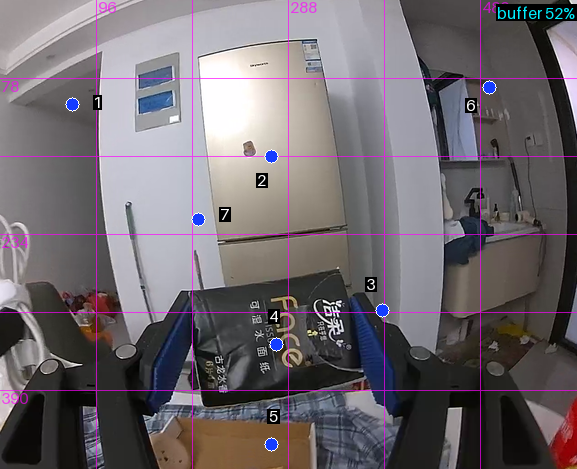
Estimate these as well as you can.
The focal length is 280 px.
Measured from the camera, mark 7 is 160.9 cm away.
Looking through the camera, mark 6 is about 145.8 cm away.
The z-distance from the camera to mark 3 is 152.7 cm.
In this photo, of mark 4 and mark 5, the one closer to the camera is mark 4.
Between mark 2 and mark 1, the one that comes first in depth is mark 2.
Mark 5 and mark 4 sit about 40.0 cm from each other.
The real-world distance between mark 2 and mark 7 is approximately 74.8 cm.
